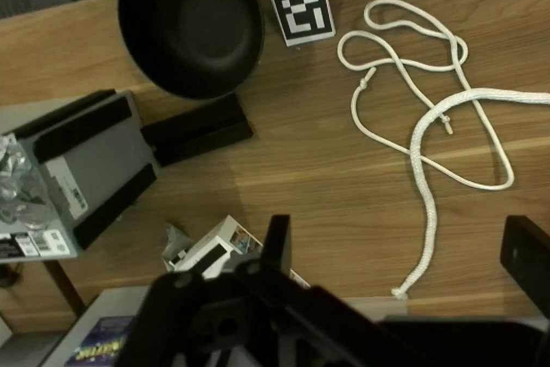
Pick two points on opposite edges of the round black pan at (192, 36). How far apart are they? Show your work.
True size ~ 16.9 cm
Opposite edges: (123, 38), (264, 38)
Apparent size = 264 - 123 = 141 px
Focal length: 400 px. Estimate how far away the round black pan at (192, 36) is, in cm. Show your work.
Distance = focal length * true size / apparent size = 400 * 16.9 / 141 = 47.9 cm
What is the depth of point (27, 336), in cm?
85.1
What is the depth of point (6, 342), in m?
0.85
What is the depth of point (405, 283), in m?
0.67
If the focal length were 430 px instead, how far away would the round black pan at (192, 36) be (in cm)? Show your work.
Distance = focal length * true size / apparent size = 430 * 16.9 / 141 = 51.5 cm
